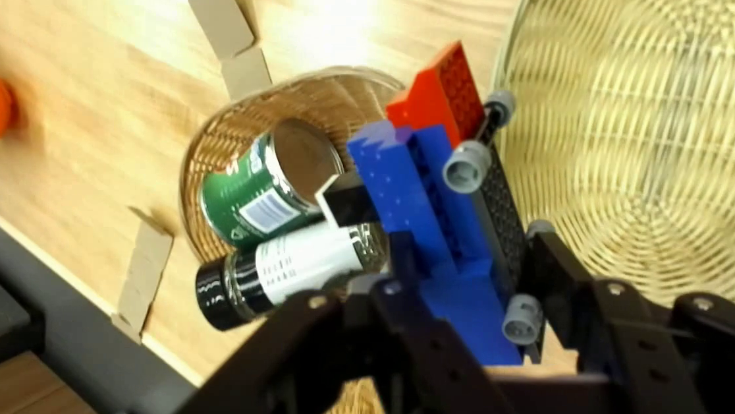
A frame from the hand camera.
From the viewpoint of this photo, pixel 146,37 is 430 millimetres away.
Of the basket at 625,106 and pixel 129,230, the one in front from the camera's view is the basket at 625,106.
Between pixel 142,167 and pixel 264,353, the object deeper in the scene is pixel 142,167.
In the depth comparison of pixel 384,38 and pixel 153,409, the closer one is pixel 384,38.
